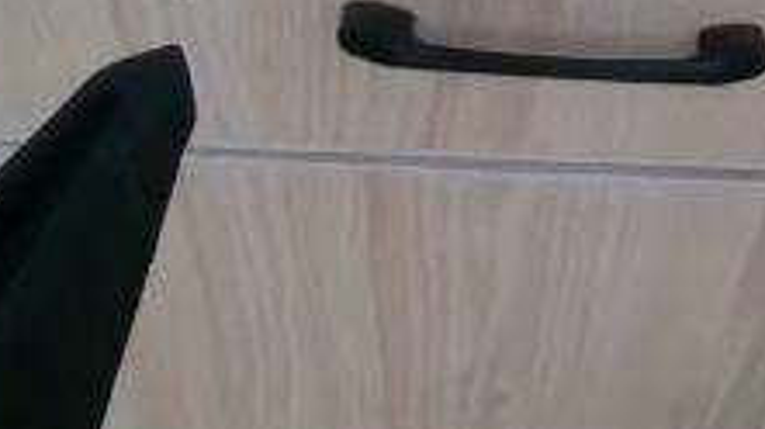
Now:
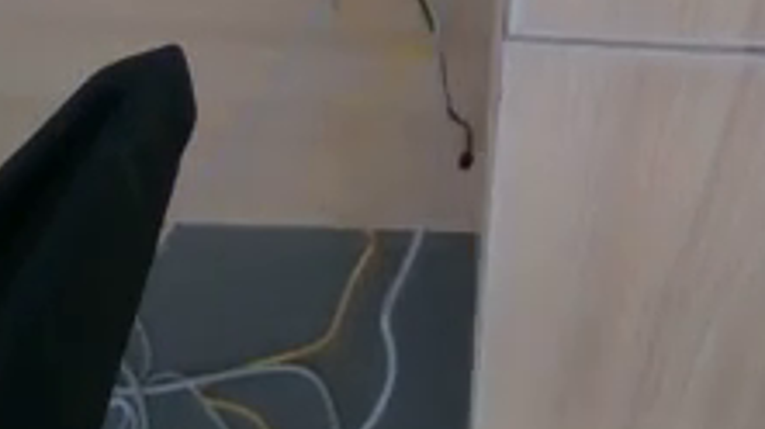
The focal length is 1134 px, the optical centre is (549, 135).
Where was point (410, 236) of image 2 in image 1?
hidden
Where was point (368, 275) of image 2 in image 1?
hidden
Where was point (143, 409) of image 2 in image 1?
out of view
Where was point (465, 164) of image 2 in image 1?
hidden
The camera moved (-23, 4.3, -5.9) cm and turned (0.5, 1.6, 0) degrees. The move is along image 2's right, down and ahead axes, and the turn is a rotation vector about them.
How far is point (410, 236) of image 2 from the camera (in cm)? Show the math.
Same point in image 1: hidden, so can't triangulate
Depth ≈ 125.4 cm
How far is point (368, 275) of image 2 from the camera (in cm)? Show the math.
Same point in image 1: hidden, so can't triangulate
Depth ≈ 121.7 cm
